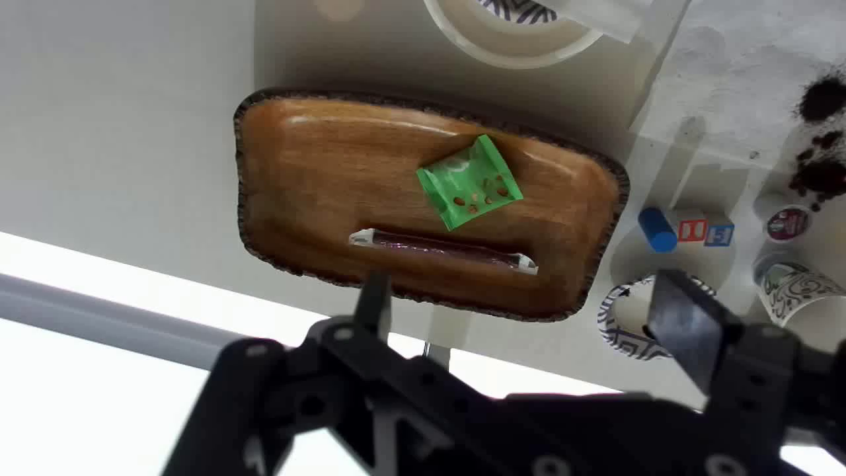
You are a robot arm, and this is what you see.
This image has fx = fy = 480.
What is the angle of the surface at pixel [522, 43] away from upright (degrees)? about 84°
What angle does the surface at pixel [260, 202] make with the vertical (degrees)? about 42°
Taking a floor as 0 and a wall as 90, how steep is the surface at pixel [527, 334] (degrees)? about 0°
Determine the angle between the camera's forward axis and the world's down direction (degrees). about 32°
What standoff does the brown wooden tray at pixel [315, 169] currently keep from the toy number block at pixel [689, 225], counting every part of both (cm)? about 7.9 cm
